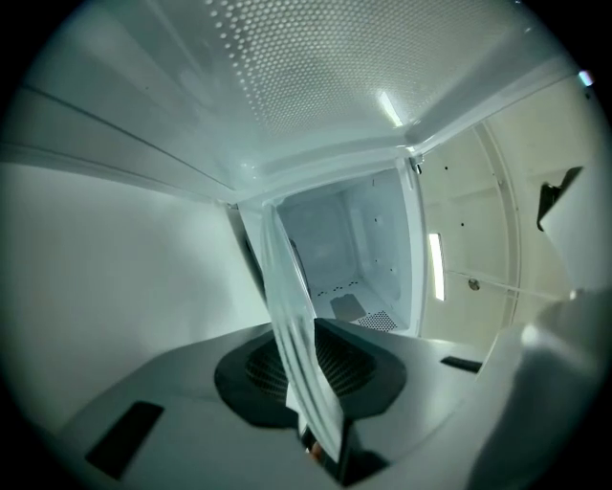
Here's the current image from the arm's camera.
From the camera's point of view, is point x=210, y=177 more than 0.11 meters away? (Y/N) N
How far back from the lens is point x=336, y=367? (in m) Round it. 0.08 meters
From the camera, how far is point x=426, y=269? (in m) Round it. 0.19 meters
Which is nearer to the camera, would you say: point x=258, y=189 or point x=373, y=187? point x=258, y=189
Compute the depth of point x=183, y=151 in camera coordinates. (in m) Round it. 0.05 meters
